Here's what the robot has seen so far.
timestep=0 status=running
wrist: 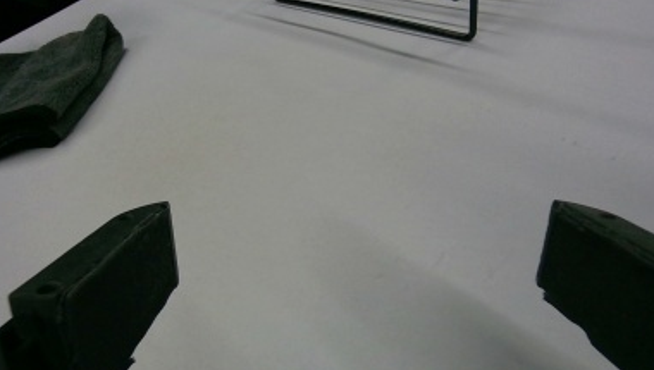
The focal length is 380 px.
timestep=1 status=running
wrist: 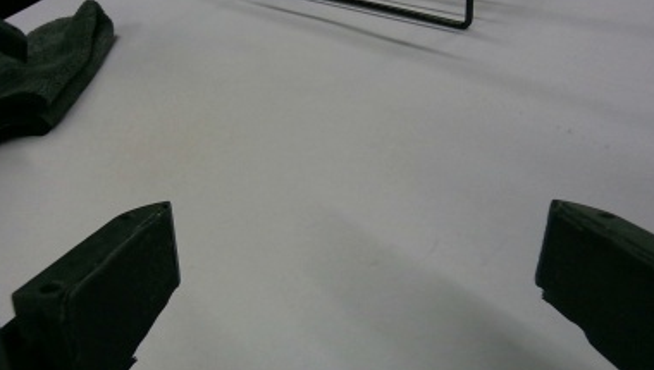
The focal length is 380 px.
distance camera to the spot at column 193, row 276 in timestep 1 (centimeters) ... 16.5
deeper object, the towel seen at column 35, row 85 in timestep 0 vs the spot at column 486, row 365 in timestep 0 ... towel seen at column 35, row 85 in timestep 0
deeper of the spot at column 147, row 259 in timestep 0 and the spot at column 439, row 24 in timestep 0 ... spot at column 439, row 24 in timestep 0
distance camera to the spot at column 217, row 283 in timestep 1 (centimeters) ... 16.0
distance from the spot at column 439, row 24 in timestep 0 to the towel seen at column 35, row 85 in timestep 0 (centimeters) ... 32.2
